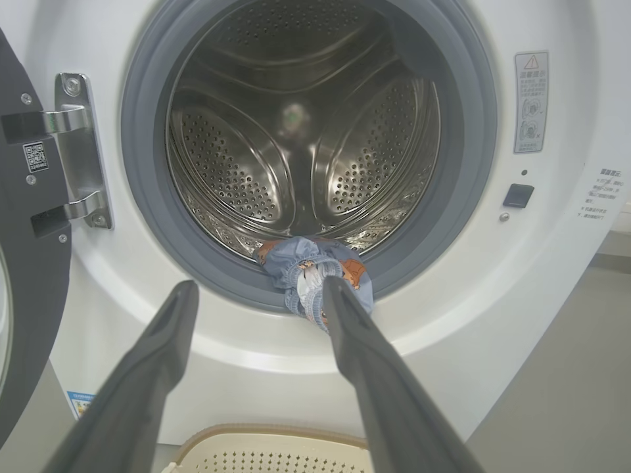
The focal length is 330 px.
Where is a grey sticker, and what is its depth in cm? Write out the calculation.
Location: (530, 61)
Edge pixels: (531, 52), (531, 152)
Span in the image = 152 − 52 = 100 px
Actual span ≈ 8.0 cm
Depth = focal length × actual span ÷ span in the image = 330 × 8.0 ÷ 100 = 26.4 cm
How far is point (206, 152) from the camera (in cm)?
64.3
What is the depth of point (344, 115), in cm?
59.2
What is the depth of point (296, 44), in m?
0.529
